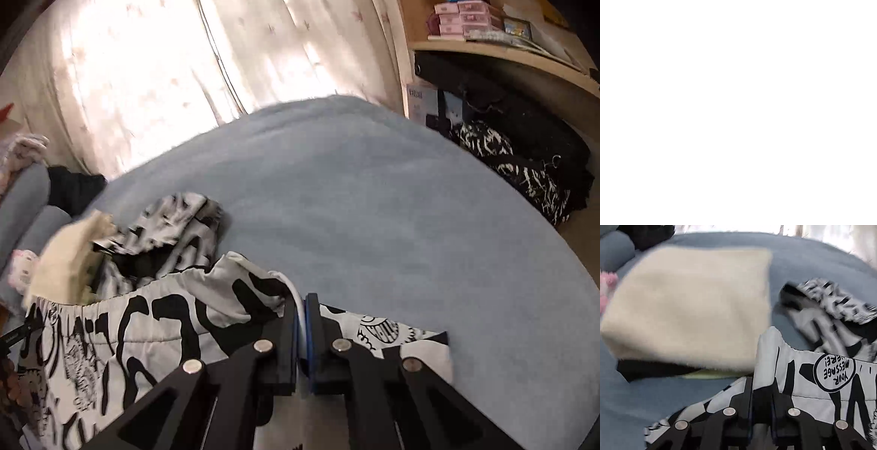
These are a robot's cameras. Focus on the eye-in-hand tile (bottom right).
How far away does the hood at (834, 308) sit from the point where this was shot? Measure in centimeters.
roughly 30.3 centimeters
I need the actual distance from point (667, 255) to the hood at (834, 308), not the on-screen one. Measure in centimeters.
roughly 40.2 centimeters
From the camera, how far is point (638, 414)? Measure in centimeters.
roughly 18.3 centimeters
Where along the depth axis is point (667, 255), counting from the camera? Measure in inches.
roughly 11.4 inches
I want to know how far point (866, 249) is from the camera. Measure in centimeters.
roughly 74.6 centimeters
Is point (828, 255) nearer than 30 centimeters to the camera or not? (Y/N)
N
